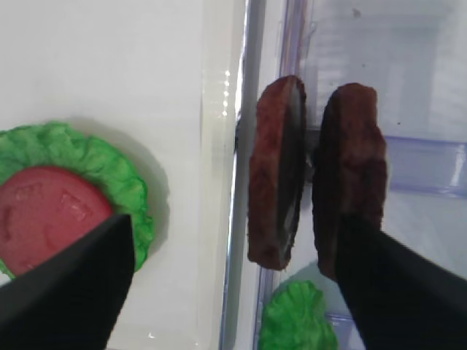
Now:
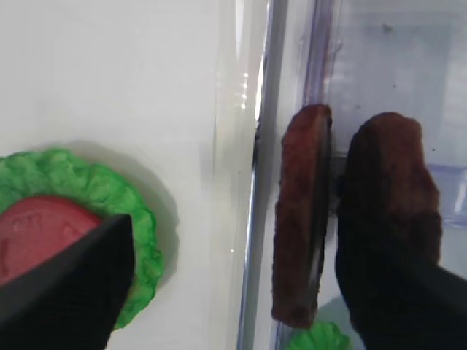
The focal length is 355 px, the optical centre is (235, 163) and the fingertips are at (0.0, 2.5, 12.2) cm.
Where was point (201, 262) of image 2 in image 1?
[190, 229]
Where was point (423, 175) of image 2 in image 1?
[374, 130]
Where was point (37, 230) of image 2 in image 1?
[38, 198]
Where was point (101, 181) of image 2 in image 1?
[96, 152]
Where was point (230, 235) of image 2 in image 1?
[216, 205]
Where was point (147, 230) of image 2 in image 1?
[139, 197]
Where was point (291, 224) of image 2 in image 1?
[262, 175]
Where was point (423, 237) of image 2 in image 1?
[371, 179]
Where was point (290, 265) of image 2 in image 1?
[261, 209]
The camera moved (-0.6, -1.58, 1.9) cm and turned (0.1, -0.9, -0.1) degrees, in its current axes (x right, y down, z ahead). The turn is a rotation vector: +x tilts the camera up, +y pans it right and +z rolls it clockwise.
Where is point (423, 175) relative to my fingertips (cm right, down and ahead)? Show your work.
Match in image 1: (374, 130)
Lens distortion: small
Corrected for the turn = (374, 130) rotated by (-0.1, 0.9, 0.1) degrees = (381, 131)
Shift in y = 131 − 175 = -44 px
Pixels from centre = 131 − 163 = -32 px
Depth = (focal length × move down − pixels from centre × move ahead) ÷ shift = (355 × (-1.58) − (-32) × 1.9) ÷ (-44) = (-560.9 − (-60.8)) ÷ (-44) = -500.1 ÷ (-44) = 11.4 cm
Right of the camera = (x − centre x) × depth ÷ focal length = (423 − 235) × 11.4 ÷ 355 = 6.0 cm
Down from the camera = (y − centre y) × depth ÷ focal length = (175 − 163) × 11.4 ÷ 355 = 0.4 cm
From the fingertips = (right, down, depth) − fingertips = (6.0, 0.4, 11.4) − (0.0, 2.5, 12.2) = (6.0, -2.1, -0.8) cm
Would closing now pinch that exact spot? no
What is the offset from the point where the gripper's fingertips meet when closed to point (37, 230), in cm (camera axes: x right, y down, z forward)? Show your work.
Match in image 1: (38, 198)
Lens distortion: small
Corrected for the turn = (38, 198) rotated by (-0.1, 0.9, 0.1) degrees = (45, 198)
Shift in y = 198 − 230 = -32 px
Pixels from centre = 198 − 163 = 35 px
Depth = (focal length × move down − pixels from centre × move ahead) ÷ shift = (355 × (-1.58) − 35 × 1.9) ÷ (-32) = (-560.9 − 66.5) ÷ (-32) = -627.4 ÷ (-32) = 19.6 cm
Right of the camera ≈ -10.8 cm
Down from the camera ≈ 3.6 cm
From the fingertips = (right, down, depth) − fingertips = (-10.8, 3.6, 19.6) − (0.0, 2.5, 12.2) = (-10.8, 1.1, 7.4) cm
Would closing now pinch that exact spot? no
